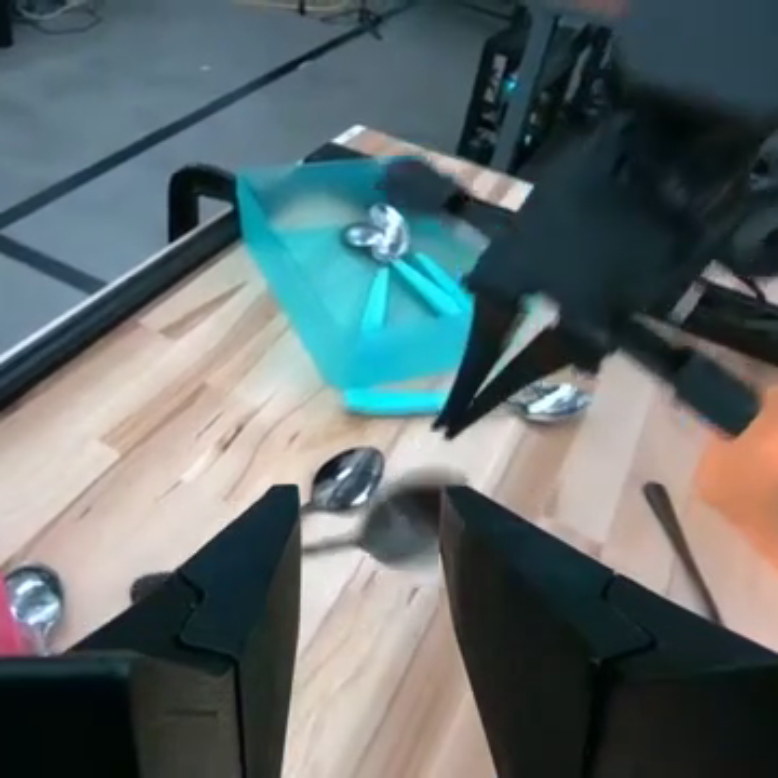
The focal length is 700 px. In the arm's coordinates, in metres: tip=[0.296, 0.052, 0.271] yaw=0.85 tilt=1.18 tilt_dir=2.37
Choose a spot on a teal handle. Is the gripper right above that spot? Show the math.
Teal handle: pixel (366, 400)
Going straight down, the gripper lands: below the image
Error right in the image ≈ 0.064 m
Error up in the image ≈ 0.315 m
Image right, in the arm's axes = (cos(yaw), sin(yaw)) = (cos(0.85), sin(0.85)) = (0.660, 0.751)
Image up, in the arm's axes = (-sin(yaw), cos(yaw)) = (-0.751, 0.660)
Move = error right · image right + error up · image up = 0.064 · (0.660, 0.751) + 0.315 · (-0.751, 0.660) = (-0.194, 0.256) m
New position = tip + move = (0.296, 0.052) + (-0.194, 0.256) = (0.102, 0.308) m
Distance to move = √((-0.194)² + 0.256²) = 0.321 m
Lined up (within 0.02 m)? 0.321 ≥ 0.02, so no
